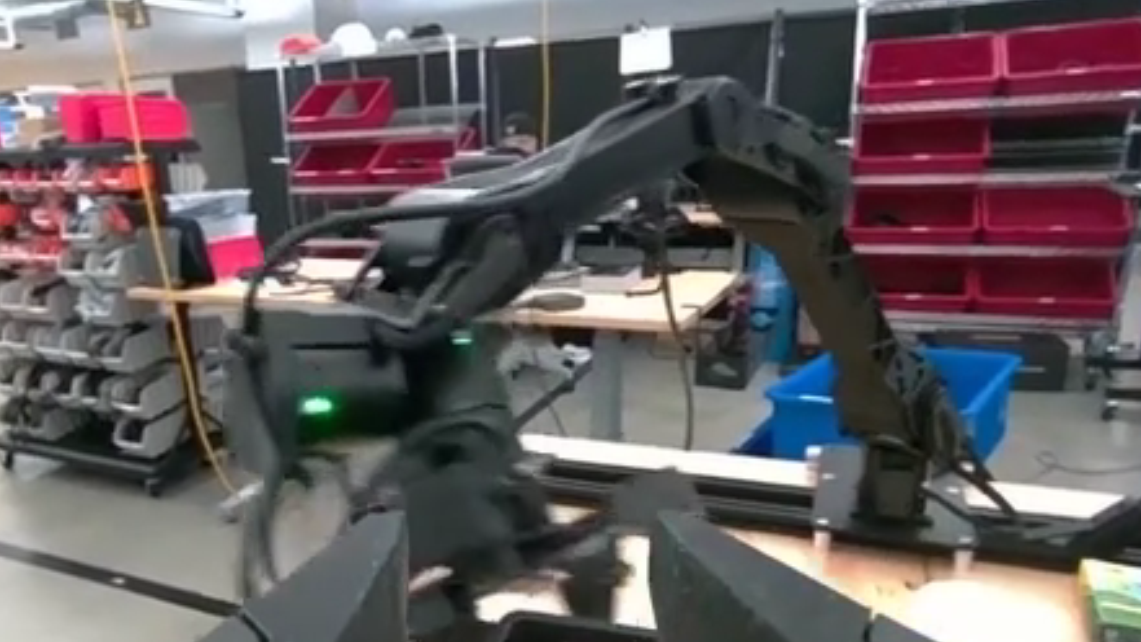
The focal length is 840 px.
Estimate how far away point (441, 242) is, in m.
0.40
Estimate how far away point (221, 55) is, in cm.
551.9
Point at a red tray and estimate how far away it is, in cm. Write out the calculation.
Pixel: (1090, 55)
Opposite edges: (1080, 24), (1085, 91)
Apparent size = √((1085 − 1080)² + (91 − 24)²) = 67 px
Physical size ≈ 29.3 cm
Depth = focal length × physical size ÷ apparent size = 840 × 29.3 ÷ 67 = 367.3 cm
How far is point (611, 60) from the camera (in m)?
4.81
